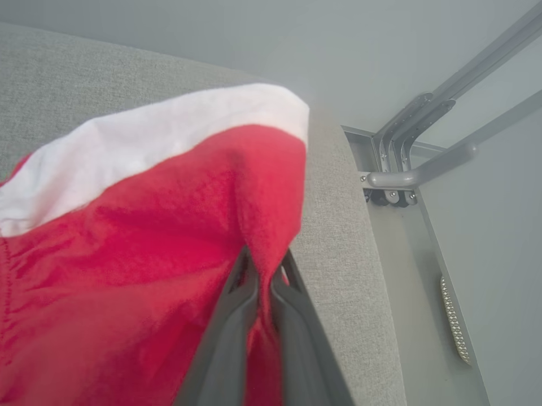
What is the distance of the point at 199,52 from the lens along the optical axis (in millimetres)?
507

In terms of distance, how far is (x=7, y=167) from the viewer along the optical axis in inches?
5.87

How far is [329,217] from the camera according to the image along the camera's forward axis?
0.240m

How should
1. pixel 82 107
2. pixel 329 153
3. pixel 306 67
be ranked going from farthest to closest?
pixel 306 67 → pixel 329 153 → pixel 82 107

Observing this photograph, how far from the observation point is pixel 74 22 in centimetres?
42.5

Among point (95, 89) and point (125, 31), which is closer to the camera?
point (95, 89)

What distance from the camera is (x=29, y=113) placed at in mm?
168

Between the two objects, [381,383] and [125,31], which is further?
[125,31]

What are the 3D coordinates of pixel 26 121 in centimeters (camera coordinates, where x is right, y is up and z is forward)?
(-15.4, 5.1, 16.5)

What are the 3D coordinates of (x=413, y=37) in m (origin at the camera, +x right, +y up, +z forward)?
(0.259, 0.301, 0.508)

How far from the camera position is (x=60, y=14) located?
1.338 feet

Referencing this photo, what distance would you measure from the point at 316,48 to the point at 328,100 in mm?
142

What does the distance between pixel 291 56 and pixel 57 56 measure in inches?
16.75

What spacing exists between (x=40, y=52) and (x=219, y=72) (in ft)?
0.460

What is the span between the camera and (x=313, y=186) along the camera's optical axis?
24.7 centimetres

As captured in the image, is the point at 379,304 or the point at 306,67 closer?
the point at 379,304

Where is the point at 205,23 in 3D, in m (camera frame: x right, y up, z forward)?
(-0.110, 0.302, 0.460)

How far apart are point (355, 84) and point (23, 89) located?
23.07 inches

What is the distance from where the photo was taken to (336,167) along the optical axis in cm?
27.6

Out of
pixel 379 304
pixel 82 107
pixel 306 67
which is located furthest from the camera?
pixel 306 67

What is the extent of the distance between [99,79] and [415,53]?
564 mm

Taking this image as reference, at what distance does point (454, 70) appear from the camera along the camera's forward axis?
0.579m

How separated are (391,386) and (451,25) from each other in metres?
0.574
